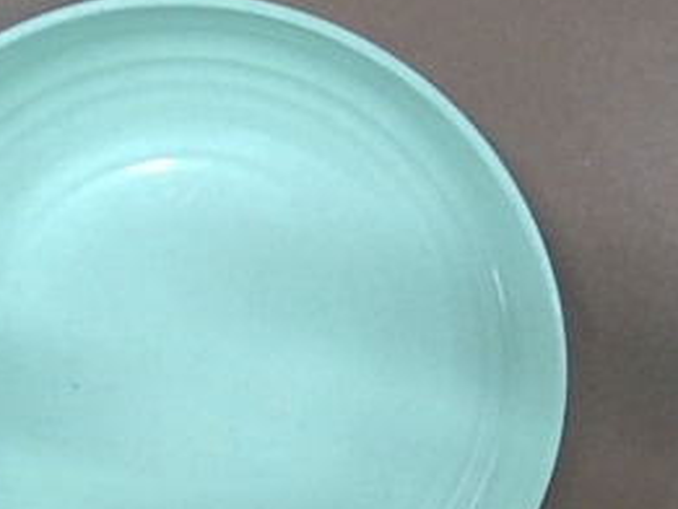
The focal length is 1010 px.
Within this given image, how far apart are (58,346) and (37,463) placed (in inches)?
1.38

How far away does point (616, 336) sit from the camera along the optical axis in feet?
0.951

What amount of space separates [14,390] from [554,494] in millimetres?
160

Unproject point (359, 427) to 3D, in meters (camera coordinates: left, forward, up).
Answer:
(-0.006, 0.285, -0.050)

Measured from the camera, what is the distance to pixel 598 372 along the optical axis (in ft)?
0.955

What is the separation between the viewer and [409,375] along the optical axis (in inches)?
11.14

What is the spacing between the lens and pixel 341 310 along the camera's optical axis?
281 millimetres

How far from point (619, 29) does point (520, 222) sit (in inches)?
2.48

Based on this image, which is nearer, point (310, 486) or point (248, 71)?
point (248, 71)

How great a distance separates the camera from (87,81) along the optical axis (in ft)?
0.867

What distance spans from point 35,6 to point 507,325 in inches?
5.93

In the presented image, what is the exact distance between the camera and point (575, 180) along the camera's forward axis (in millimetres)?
283

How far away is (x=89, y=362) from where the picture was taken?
27.9 cm

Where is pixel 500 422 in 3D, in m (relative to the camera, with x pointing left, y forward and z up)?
(-0.044, 0.277, -0.047)

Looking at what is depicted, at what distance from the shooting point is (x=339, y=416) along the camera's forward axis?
0.284 m

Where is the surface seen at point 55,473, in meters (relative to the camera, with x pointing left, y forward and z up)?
(0.082, 0.282, -0.063)

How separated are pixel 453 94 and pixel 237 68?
0.058 metres

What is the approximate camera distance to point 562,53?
0.279 meters
